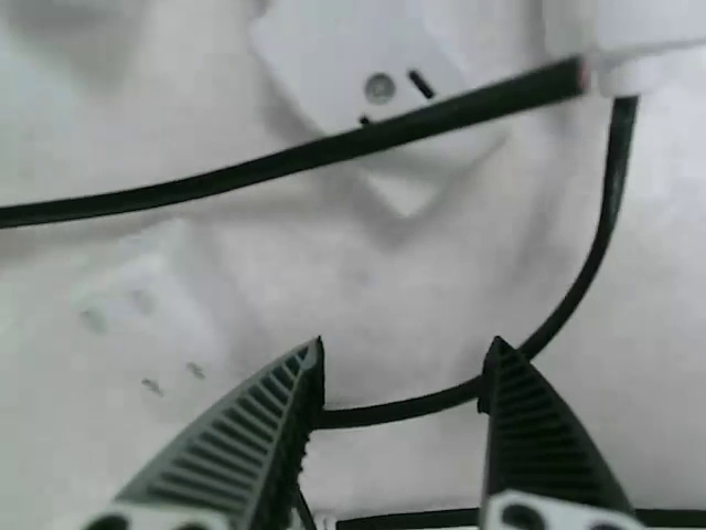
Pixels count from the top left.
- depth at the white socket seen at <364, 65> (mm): 85
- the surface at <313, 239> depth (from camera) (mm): 110
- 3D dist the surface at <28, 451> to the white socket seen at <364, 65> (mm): 136
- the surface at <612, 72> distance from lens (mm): 93
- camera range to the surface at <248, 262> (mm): 112
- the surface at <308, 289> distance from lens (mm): 117
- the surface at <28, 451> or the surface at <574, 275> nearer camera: surface at <574, 275>
